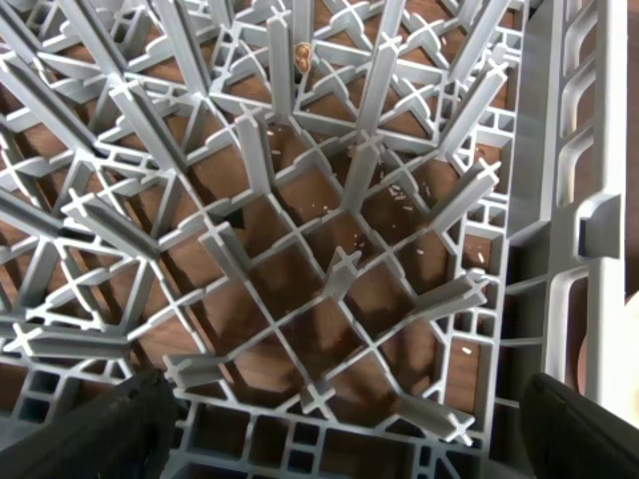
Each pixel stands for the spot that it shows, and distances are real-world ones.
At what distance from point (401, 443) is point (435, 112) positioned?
20.3cm

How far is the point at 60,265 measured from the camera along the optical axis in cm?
25.0

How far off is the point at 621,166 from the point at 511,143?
0.100 m

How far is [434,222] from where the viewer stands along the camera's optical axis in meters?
0.240

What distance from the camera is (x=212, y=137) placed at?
0.837ft

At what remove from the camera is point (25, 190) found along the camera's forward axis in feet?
0.800

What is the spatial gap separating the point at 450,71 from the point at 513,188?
88 millimetres

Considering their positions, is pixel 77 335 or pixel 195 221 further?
pixel 195 221

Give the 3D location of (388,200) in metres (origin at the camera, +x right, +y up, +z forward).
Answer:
(0.043, 0.025, 0.271)

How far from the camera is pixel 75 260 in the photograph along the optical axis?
0.249 metres

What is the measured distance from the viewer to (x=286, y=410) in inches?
9.14

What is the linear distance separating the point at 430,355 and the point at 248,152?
0.152m

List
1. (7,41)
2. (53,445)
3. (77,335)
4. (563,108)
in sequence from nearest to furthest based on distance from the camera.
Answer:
(53,445)
(77,335)
(563,108)
(7,41)

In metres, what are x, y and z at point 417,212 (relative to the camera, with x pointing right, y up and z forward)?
(0.062, 0.017, 0.270)

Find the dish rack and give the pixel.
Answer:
(318, 268)

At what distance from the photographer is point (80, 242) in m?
0.244

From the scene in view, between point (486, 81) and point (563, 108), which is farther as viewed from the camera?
point (563, 108)

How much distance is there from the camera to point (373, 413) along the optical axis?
0.783 ft
